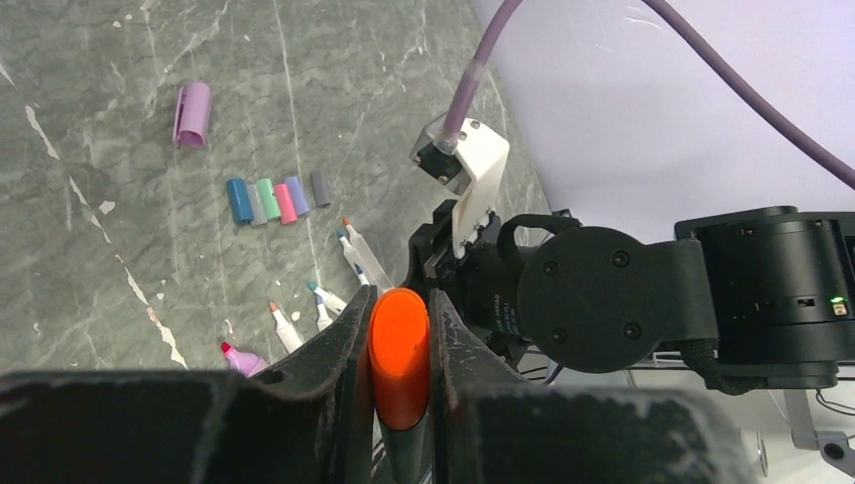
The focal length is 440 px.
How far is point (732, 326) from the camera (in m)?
0.206
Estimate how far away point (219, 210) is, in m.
0.305
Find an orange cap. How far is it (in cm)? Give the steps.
Pixel: (399, 333)
Opposite edges: (399, 287), (399, 430)
Size in the image = 430 − 287 = 143 px
True size ≈ 3.6 cm
Depth = focal length × true size / size in the image = 440 × 3.6 / 143 = 11.1 cm
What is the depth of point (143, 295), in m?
0.259
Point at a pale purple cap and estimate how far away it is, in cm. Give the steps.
Pixel: (194, 95)
Opposite edges: (188, 146), (196, 82)
Size in the image = √((196 − 188)² + (146 − 82)²) = 64 px
True size ≈ 4.3 cm
Depth = focal length × true size / size in the image = 440 × 4.3 / 64 = 29.6 cm
